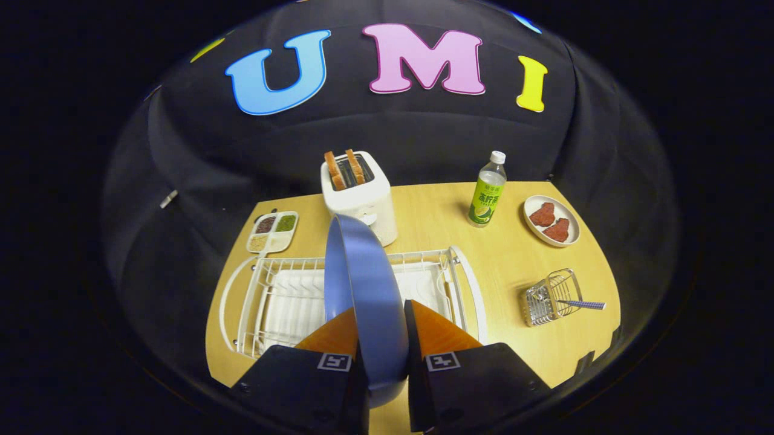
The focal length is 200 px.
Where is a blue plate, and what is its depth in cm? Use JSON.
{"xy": [361, 284], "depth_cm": 9.6}
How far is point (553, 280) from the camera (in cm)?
28.3
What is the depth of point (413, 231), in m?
0.48
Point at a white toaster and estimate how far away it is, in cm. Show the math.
Pixel: (361, 201)
Opposite edges: (326, 205), (390, 195)
Apparent size = sqrt((390 - 326)**2 + (205 - 195)**2) = 65 px
True size ~ 11.5 cm
Distance from the camera = focal length * true size / apparent size = 200 * 11.5 / 65 = 35.4 cm
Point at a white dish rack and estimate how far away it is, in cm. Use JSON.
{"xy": [283, 309], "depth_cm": 32.7}
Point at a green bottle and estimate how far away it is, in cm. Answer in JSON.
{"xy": [490, 185], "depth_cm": 37.2}
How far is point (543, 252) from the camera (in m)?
0.39
